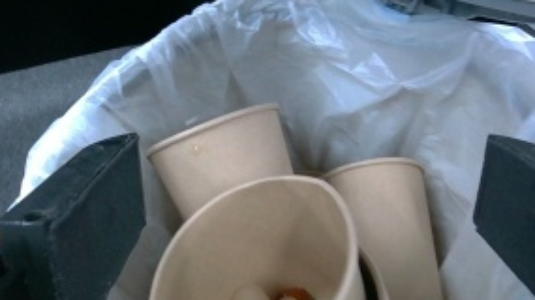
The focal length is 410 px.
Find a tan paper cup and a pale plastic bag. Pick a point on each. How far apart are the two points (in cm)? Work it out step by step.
Tan paper cup: pixel (228, 152), depth ≈ 18.8 cm
Pale plastic bag: pixel (389, 83), depth ≈ 22.2 cm
Offset in the image plane ≈ 9.1 cm
Depth offset = 22.2 − 18.8 = 3.4 cm
Distance = √(offset in the image plane² + depth offset²) = √(9.1² + 3.4²) = 9.7 cm
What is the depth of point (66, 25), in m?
1.136
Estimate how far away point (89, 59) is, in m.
1.498
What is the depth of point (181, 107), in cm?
21.6
